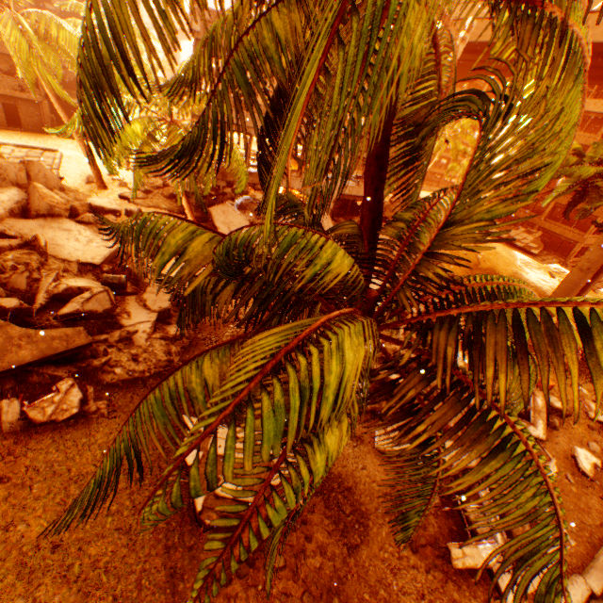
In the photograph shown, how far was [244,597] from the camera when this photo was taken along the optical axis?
20.5 ft

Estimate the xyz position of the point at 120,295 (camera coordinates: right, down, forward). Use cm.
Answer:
(-744, -25, 1238)

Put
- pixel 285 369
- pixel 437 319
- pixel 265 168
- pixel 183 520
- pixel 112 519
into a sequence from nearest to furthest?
pixel 437 319, pixel 285 369, pixel 265 168, pixel 112 519, pixel 183 520

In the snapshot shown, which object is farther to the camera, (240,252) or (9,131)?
(9,131)

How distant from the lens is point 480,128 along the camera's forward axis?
2076 millimetres

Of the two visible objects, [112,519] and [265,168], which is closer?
[265,168]

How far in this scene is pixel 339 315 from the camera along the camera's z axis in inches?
63.2

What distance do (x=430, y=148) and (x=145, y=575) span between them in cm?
944

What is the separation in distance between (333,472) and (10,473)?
308 inches

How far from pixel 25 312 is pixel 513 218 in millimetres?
48937

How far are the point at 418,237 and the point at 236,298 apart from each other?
197 centimetres

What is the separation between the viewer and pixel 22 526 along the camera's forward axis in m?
6.03

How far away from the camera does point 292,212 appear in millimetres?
2938

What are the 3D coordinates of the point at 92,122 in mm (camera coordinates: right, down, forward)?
(-2009, -1719, 2902)

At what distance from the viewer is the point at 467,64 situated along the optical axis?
3319 cm

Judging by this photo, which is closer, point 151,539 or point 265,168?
point 265,168

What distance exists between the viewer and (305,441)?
153 cm

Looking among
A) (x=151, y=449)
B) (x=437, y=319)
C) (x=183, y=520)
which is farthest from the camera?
(x=151, y=449)

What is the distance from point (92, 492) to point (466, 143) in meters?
72.9

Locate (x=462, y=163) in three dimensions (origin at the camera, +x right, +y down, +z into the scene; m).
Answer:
(19.25, -16.54, 36.12)

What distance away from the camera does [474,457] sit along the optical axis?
195 cm

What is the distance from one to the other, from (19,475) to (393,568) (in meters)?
9.05

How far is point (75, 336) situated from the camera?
365 inches
